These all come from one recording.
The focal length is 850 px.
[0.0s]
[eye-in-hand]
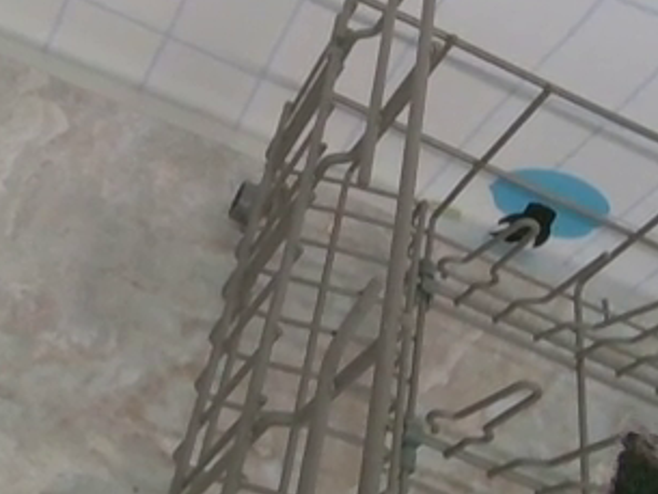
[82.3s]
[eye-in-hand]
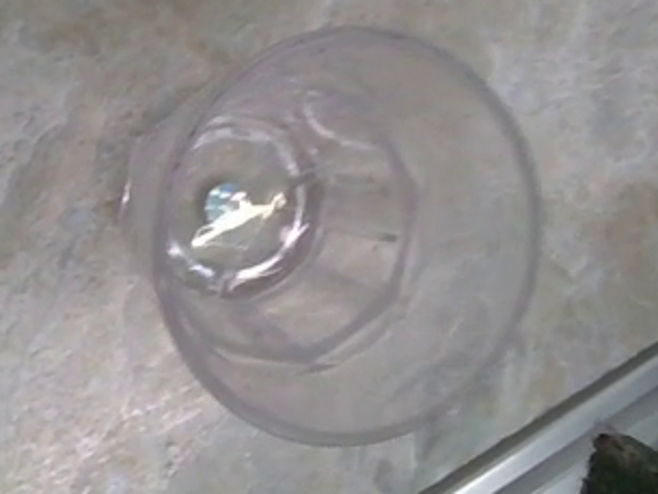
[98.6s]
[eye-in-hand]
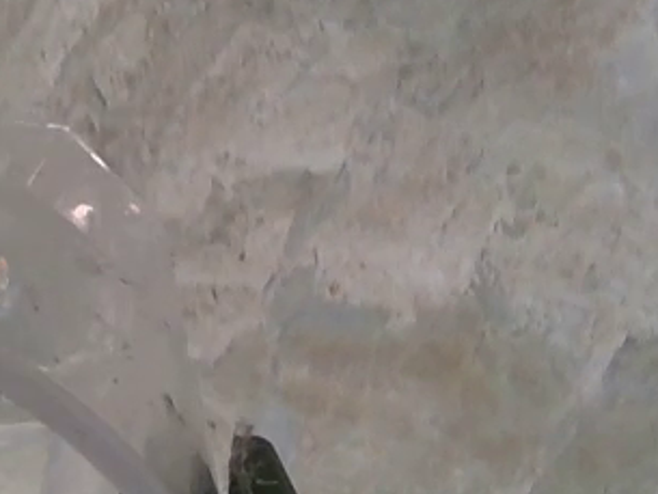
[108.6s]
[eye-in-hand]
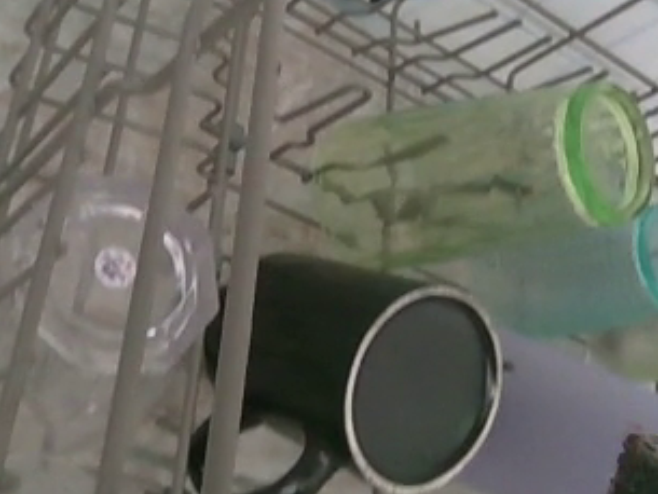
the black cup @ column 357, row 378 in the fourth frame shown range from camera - 12.1 in.
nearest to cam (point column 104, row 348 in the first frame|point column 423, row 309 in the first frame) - Point column 104, row 348 in the first frame.
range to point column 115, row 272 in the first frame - 18.9 in.
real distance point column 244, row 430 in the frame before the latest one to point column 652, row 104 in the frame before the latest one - 4.4 in.
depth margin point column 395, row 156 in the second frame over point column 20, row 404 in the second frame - 1.5 in.
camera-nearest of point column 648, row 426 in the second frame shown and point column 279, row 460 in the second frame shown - Point column 279, row 460 in the second frame shown.
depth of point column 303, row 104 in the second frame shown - 10.1 in.
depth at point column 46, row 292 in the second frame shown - 9.2 in.
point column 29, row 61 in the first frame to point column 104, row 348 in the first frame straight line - 9.1 in.
